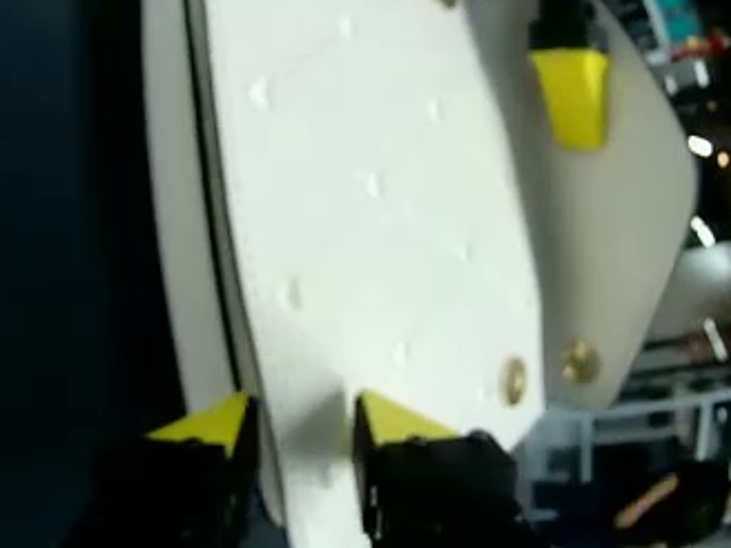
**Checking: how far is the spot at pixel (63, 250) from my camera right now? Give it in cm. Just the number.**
10.9

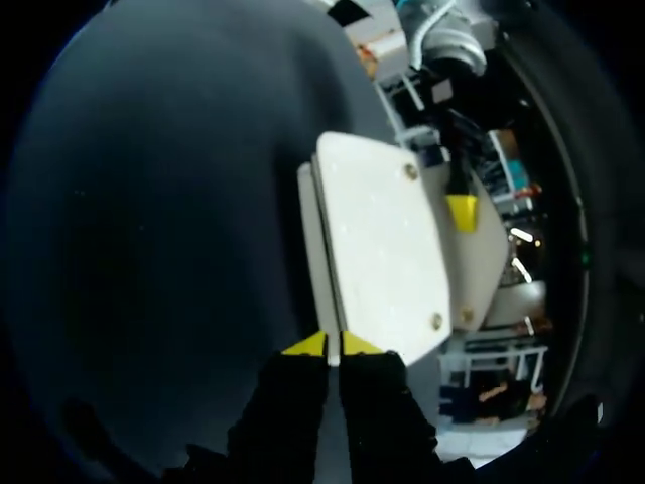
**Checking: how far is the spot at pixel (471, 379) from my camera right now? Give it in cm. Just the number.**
259.0

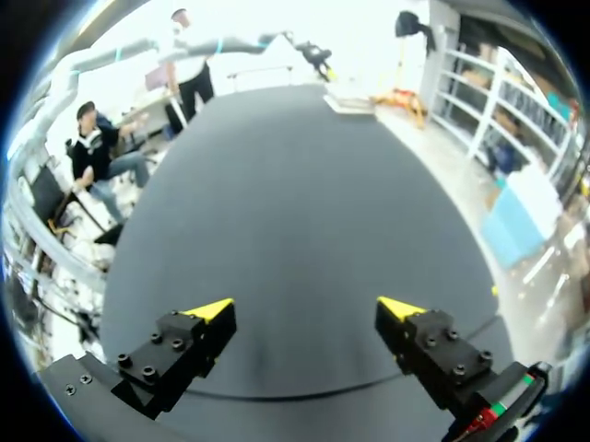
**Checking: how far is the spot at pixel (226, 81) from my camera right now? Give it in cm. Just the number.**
196.2

